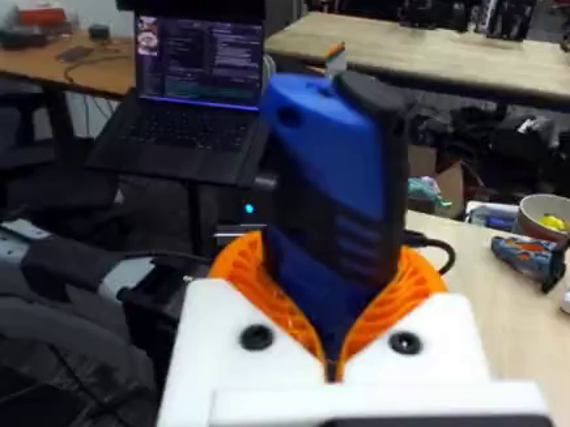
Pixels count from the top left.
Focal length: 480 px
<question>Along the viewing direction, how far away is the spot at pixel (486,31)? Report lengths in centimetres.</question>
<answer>~237.6 cm</answer>
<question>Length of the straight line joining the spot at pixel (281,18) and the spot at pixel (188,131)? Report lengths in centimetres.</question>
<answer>~178.6 cm</answer>
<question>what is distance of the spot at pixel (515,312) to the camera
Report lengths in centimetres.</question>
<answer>~68.7 cm</answer>
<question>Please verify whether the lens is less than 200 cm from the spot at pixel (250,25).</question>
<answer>yes</answer>
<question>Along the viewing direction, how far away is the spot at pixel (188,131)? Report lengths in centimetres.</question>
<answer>~107.4 cm</answer>
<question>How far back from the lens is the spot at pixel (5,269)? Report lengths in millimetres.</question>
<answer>~455 mm</answer>
